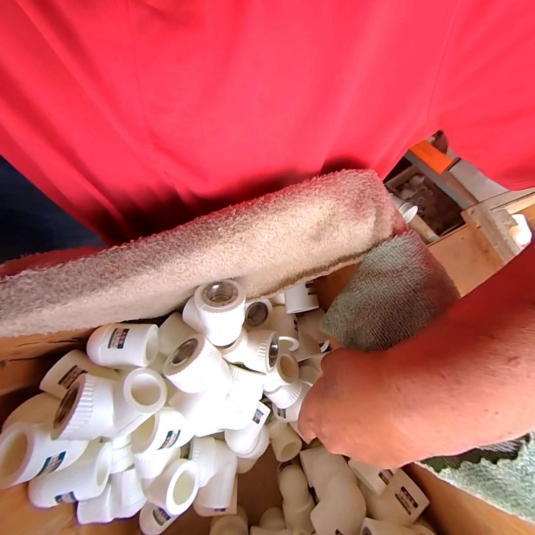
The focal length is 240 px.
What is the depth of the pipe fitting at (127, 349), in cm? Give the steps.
Edge pixels: (86, 346), (158, 346)
Real size ≈ 6.2 cm
Size in pixels = 158 - 86 = 72 px
Distance = focal length * real size / size in pixels = 240 * 6.2 / 72 = 20.7 cm
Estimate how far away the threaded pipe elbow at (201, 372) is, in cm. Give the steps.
Edge pixels: (166, 359), (218, 411)
Real size ≈ 6.1 cm
Size in pixels = sqrt((218 - 166)^2 + (411 - 359)^2) = 74 px
Distance = focal length * real size / size in pixels = 240 * 6.1 / 74 = 19.8 cm
